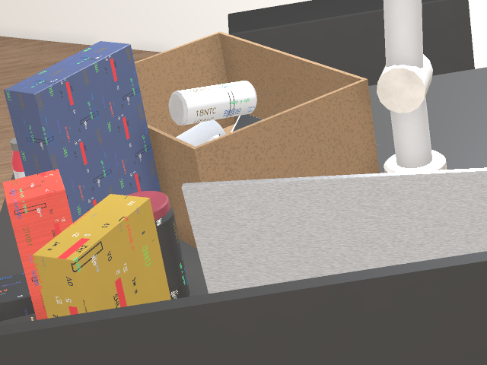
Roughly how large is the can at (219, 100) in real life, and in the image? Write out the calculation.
Physical size ≈ 14.0 cm
Edges: (169, 109), (256, 95)
Size in the image = √((256 − 169)² + (109 − 95)²) = 88 px
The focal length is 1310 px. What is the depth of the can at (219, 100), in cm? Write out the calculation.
Depth = focal length × physical size / size in the image = 1310 × 14.0 / 88 = 208.4 cm
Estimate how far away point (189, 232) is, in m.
1.875
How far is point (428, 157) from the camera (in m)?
1.921
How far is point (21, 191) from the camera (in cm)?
163.1
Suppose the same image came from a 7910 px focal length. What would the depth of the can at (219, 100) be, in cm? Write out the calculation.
Depth = focal length × physical size / size in the image = 7910 × 14.0 / 88 = 1258.4 cm
